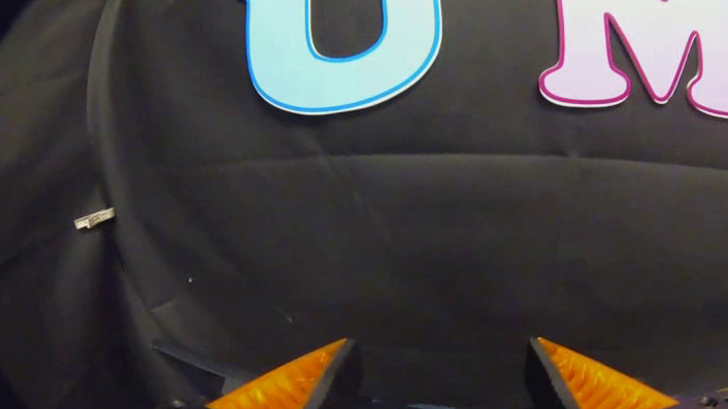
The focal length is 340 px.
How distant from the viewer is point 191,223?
608 millimetres

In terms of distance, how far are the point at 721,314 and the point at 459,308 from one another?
512 mm

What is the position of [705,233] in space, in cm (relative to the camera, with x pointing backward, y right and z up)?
(-29.7, 48.2, -4.2)

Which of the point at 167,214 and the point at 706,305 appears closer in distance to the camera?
the point at 706,305

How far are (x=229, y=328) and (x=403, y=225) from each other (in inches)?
21.54

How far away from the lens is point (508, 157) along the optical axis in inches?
14.82

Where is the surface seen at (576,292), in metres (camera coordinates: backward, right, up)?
(-0.400, 0.300, -0.146)

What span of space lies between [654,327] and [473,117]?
49.5cm

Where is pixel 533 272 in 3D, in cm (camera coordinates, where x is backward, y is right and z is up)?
(-41.5, 23.1, -10.9)

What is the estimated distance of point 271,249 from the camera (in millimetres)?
556

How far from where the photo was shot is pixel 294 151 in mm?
472

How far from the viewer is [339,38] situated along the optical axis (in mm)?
393

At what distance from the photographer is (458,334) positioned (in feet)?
1.608

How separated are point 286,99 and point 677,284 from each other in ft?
2.198

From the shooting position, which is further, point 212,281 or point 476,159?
point 212,281

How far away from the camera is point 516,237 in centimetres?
40.7

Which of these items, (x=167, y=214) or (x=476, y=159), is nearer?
(x=476, y=159)

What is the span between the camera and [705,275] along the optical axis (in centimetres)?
31.1

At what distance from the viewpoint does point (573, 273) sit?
0.394 m

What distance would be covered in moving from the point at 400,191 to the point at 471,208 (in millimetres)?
96

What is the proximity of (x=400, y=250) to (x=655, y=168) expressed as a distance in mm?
376
